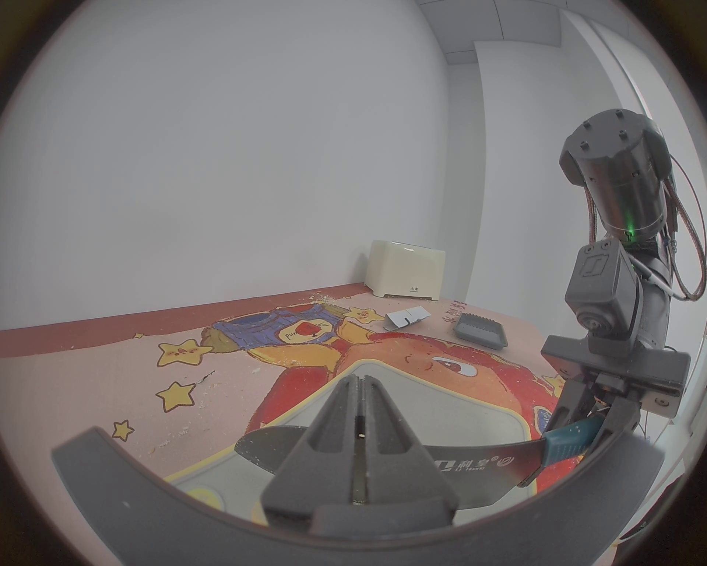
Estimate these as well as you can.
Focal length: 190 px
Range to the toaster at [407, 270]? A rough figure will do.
Estimated at 0.55 m.
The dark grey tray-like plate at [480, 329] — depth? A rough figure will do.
I'd estimate 0.38 m.
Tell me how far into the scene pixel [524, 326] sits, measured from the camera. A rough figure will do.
Its depth is about 0.43 m.
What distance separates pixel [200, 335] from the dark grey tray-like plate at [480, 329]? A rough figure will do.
Best guess: 0.52 m.
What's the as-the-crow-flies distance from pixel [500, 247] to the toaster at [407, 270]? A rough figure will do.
roughly 0.97 m
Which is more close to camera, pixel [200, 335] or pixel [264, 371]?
Pixel [264, 371] is nearer the lens.
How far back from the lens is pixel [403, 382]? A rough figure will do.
0.19 m or so.
